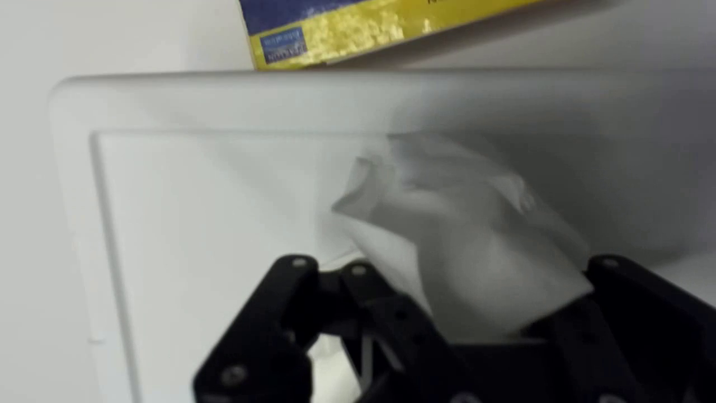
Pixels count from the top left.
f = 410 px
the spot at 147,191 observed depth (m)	0.17
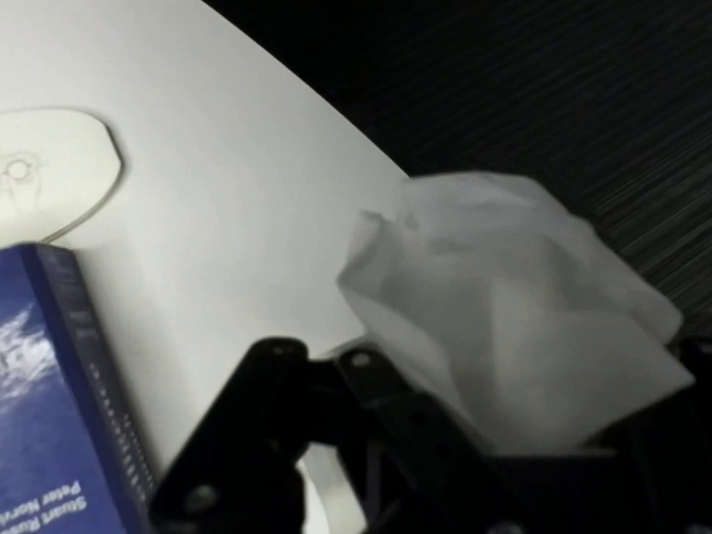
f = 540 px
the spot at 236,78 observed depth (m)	0.25
